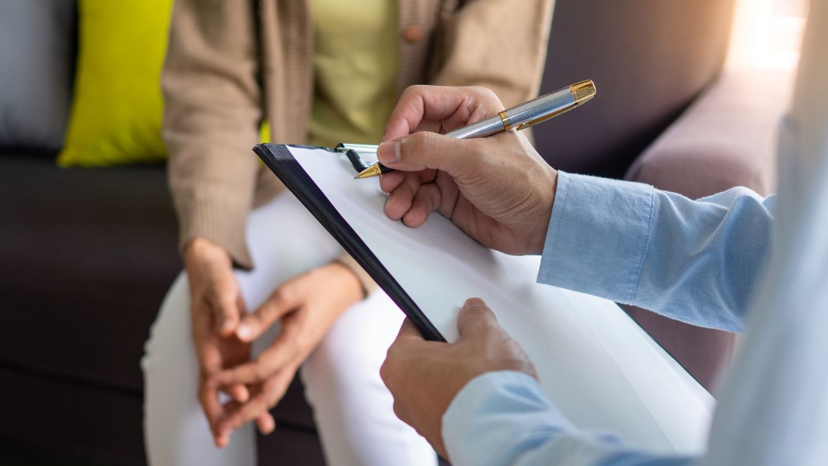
Quick one: is the shirt cuff at (x=597, y=236) under 5 inches wide? Answer yes or no.
=> Yes
Give me the width of the silver pen at (x=515, y=118), please. [inches]
=> 0.5
I need the actual distance from the light blue shirt sleeve at (x=659, y=248) to the shirt cuff at (x=597, y=236), not the on-screen one. [inches]
=> 1.5
Estimate the distance between the camera and the shirt cuff at (x=597, y=236). [inches]
=> 22.1
I need the length of the silver pen at (x=515, y=118). [inches]
=> 5.7
